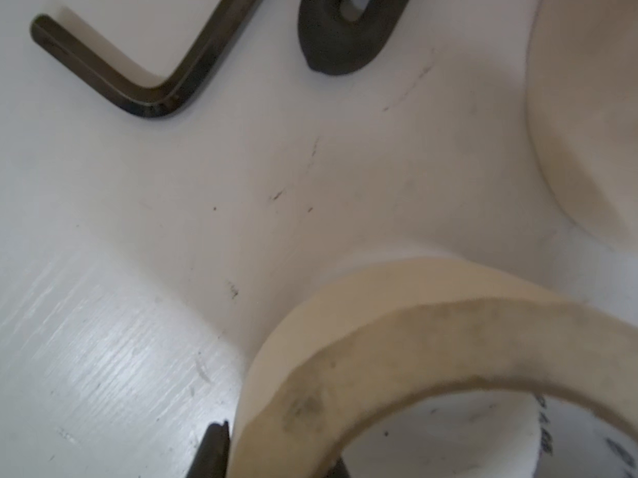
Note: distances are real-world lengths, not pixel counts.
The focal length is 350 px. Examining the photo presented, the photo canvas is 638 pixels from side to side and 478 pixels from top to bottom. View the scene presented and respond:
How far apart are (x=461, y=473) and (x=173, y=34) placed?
0.571ft

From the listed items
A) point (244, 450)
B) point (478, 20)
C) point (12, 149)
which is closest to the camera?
point (244, 450)

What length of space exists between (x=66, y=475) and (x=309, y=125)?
0.14 metres

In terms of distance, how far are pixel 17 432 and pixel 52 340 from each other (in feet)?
0.12

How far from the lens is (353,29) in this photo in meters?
0.10

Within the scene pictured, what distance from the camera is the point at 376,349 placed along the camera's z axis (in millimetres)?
68

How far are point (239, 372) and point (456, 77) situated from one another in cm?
11.4

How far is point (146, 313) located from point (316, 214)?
0.07 meters

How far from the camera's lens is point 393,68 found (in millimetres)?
112

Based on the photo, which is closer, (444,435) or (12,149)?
(12,149)

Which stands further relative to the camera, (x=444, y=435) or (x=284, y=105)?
(x=444, y=435)

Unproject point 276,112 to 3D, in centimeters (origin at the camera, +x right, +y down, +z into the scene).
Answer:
(-1.4, -3.7, 10.7)

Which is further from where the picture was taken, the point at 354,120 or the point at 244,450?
the point at 354,120

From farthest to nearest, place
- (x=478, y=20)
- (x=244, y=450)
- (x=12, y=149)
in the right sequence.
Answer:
(x=478, y=20) → (x=12, y=149) → (x=244, y=450)

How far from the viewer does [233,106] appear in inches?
4.12

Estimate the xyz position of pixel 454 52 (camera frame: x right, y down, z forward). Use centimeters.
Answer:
(4.0, -5.4, 11.5)

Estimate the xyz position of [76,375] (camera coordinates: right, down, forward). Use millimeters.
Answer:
(-83, 44, 106)

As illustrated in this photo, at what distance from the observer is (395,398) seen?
0.229ft

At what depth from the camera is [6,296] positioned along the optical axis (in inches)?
3.89

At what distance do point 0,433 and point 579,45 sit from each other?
0.21 m

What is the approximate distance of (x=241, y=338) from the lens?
0.12 meters

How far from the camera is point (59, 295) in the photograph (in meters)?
0.10

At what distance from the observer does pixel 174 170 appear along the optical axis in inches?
4.09
